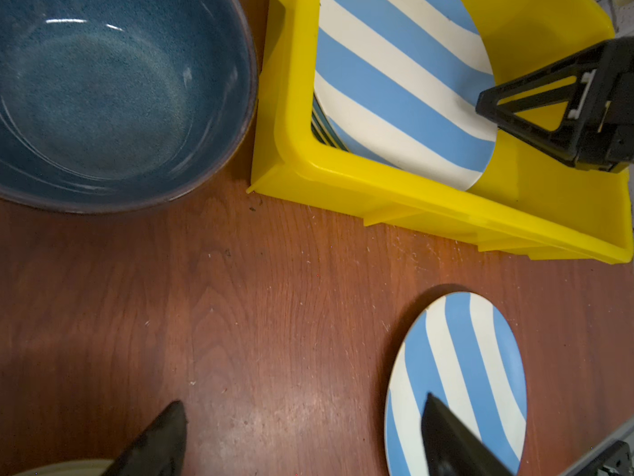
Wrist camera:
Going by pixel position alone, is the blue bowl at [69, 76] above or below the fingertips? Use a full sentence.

In the shot, the blue bowl at [69, 76] is above the fingertips.

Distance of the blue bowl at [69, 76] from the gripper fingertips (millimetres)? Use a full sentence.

Distance from the claw tips to the blue bowl at [69, 76] is estimated at 200 mm.

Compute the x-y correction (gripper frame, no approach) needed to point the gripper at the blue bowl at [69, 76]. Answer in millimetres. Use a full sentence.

Aligning the claw with the blue bowl at [69, 76] in the gripper's own frame takes 127 mm left and 88 mm up.

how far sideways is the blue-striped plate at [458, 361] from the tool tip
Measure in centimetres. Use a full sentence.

The sideways correction needed to align the end effector with the blue-striped plate at [458, 361] is 15.2 cm right.

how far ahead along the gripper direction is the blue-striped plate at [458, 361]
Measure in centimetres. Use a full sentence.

The remaining forward travel before the fingers are even with the blue-striped plate at [458, 361] is 15.2 cm.

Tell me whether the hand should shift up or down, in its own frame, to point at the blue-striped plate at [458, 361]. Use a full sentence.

To aim directly at the blue-striped plate at [458, 361], the end effector must shift, in its own frame, down.

